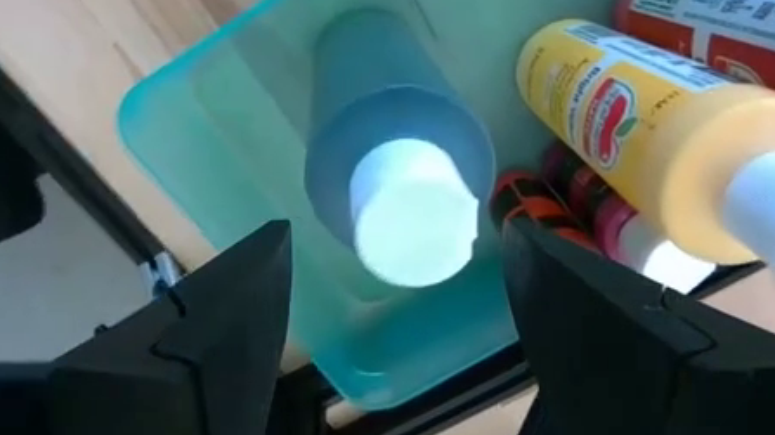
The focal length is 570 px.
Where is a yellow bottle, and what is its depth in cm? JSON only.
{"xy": [715, 149], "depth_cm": 14.3}
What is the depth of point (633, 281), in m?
0.078
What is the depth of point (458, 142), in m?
0.138
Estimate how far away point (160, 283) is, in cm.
30.3
